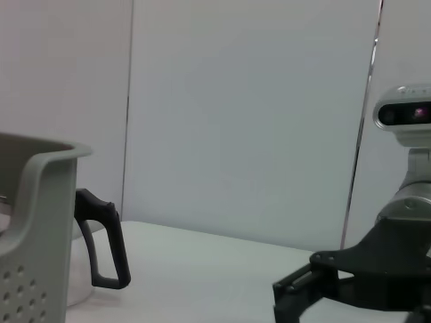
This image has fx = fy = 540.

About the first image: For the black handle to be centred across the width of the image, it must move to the right.
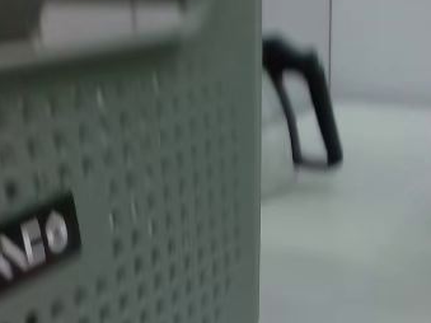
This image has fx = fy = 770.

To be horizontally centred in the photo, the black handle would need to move left.
